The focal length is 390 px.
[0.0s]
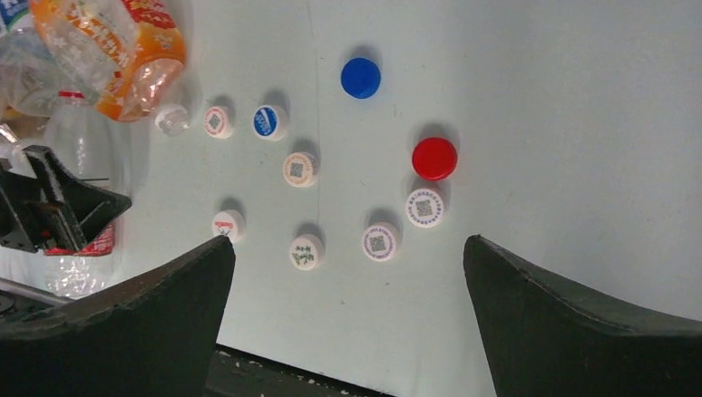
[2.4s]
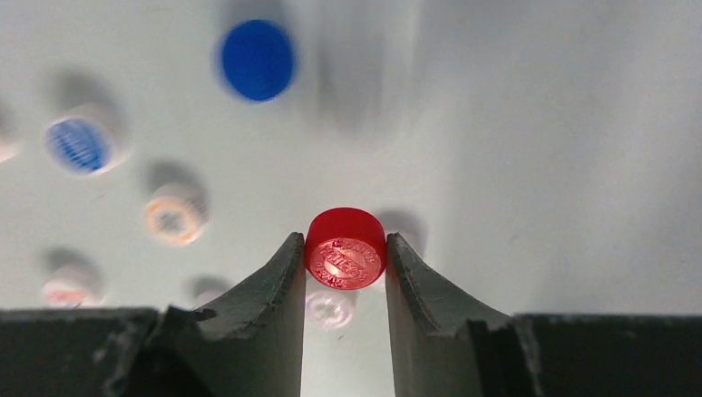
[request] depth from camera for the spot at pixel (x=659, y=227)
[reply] 17.9 centimeters.
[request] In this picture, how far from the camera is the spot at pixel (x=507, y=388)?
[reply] 4.1 centimeters.
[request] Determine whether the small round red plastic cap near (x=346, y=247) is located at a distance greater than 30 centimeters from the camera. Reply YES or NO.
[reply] NO.
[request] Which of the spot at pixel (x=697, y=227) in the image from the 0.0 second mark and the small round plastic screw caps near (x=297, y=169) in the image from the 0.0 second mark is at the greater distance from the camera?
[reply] The small round plastic screw caps near (x=297, y=169) in the image from the 0.0 second mark.
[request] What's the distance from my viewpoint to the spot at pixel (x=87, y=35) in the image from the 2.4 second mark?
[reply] 15.9 centimeters.
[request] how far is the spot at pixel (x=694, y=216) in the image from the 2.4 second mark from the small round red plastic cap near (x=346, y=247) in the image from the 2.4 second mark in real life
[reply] 16.2 centimeters.
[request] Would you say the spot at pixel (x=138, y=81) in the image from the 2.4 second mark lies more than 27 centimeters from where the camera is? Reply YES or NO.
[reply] NO.
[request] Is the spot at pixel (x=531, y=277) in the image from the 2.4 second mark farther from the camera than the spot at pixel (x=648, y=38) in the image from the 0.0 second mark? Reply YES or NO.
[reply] NO.
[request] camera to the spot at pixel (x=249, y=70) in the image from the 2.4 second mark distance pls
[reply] 15.3 centimeters.
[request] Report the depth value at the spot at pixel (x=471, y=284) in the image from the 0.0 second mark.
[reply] 14.0 centimeters.
